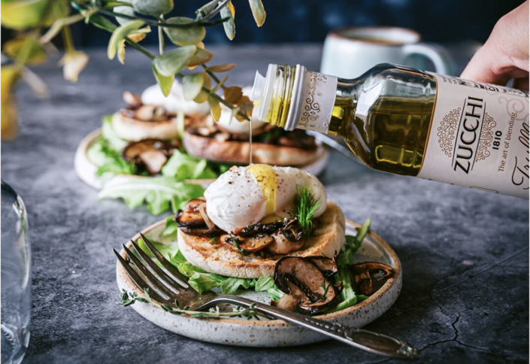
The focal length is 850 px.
Operator: What gripper opening do I need for the olive oil bottle at (410, 122)?
Robot: 5.8 centimetres
Operator: What's the distance between the white ceramic mug at (377, 50) and the toasted english muffin half at (256, 264)?
Robot: 30.2 centimetres
Operator: Which object is longer along its longest side, the white ceramic mug or the poached egg at (258, 195)?
Robot: the white ceramic mug
Operator: How long does the toasted english muffin half at (256, 264) measure from end to end?
Robot: 9.4 centimetres
Operator: What is the length of the speckled ceramic plate at (271, 326) at its widest or tallest, whichever is longer?
Robot: 14.2 centimetres
Operator: Let me know the depth of the speckled ceramic plate at (271, 326).
Robot: 44.8 centimetres
